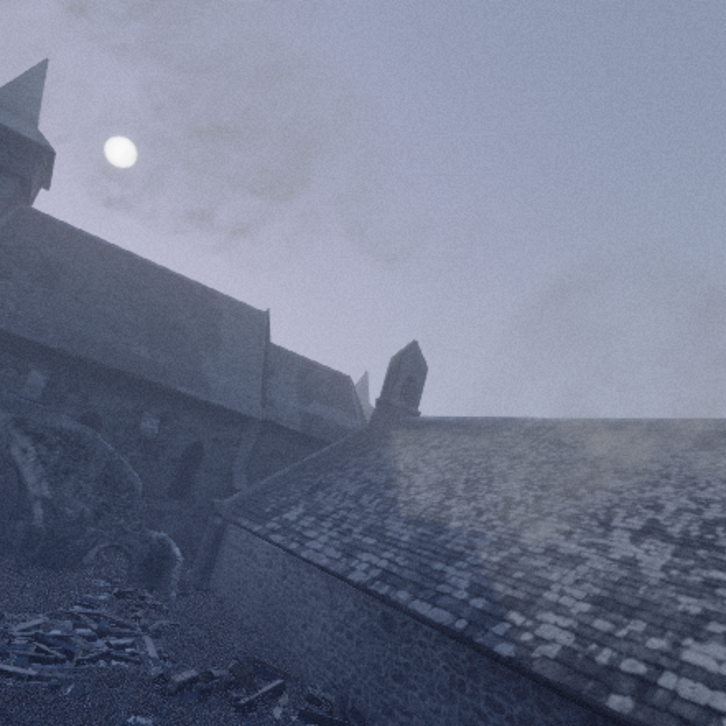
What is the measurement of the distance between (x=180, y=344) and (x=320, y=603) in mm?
14971

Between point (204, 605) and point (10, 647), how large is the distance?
733 centimetres

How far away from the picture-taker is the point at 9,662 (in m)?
10.2

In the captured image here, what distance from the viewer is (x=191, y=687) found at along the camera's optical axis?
1106cm

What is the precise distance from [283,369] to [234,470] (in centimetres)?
688

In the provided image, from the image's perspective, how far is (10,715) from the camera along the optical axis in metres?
8.15

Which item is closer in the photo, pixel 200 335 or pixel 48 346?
pixel 48 346

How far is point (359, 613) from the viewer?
12.3 meters

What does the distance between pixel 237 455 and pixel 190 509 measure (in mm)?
3006

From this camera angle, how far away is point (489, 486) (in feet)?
48.1

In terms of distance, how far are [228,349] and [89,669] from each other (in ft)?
57.3

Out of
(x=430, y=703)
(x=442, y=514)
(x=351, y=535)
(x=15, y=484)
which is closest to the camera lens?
(x=430, y=703)

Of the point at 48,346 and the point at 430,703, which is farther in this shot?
the point at 48,346

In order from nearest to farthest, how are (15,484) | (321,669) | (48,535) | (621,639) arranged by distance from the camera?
(621,639) → (321,669) → (48,535) → (15,484)

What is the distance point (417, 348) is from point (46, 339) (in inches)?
632

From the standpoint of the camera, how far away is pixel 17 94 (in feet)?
79.7

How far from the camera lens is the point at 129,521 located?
57.3 feet

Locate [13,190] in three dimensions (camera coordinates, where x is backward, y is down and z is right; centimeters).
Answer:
(-2323, -741, -1493)

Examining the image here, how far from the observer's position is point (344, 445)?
24.4 meters

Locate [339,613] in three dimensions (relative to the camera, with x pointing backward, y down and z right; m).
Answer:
(-12.92, 6.11, -0.53)

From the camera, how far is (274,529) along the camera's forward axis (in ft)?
58.3

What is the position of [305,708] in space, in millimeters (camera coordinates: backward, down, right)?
(-11360, 7395, -1202)

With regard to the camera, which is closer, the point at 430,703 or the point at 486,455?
the point at 430,703
